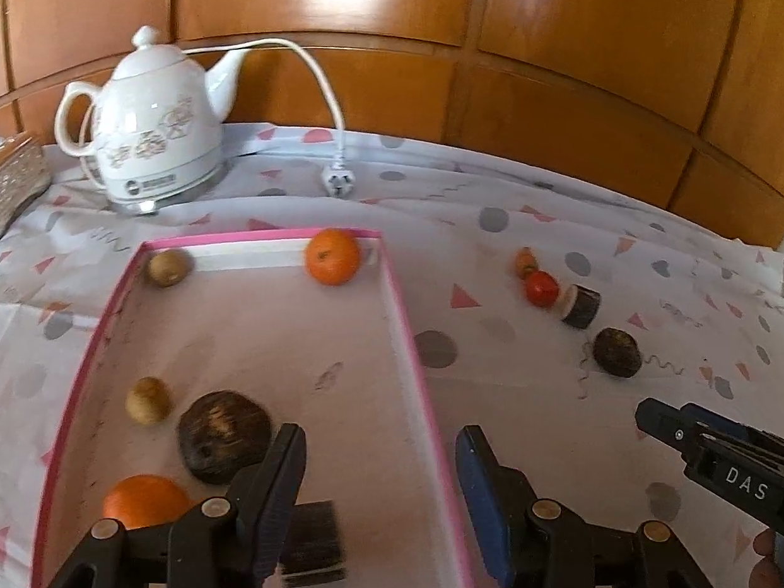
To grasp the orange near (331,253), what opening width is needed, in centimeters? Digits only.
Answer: 3.8
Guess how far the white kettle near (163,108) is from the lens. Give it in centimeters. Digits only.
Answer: 28.2
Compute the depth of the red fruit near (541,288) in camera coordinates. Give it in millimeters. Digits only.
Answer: 290
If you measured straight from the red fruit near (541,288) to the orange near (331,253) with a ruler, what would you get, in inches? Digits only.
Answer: 6.6
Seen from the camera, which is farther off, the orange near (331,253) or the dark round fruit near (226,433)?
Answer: orange
